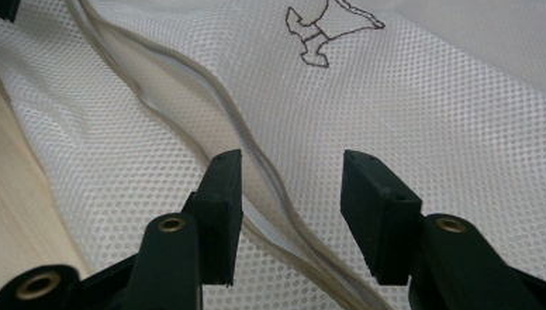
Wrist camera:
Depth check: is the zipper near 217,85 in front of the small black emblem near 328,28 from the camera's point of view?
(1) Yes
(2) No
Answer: 1
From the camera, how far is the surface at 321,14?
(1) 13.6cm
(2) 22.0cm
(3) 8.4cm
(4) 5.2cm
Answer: 2
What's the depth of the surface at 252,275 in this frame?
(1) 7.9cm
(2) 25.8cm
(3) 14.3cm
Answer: 3
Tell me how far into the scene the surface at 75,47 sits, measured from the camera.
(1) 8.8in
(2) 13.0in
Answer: 1
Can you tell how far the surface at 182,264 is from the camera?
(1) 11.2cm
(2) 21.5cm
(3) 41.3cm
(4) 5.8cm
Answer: 4
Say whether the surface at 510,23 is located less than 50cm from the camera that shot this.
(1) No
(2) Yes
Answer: 2
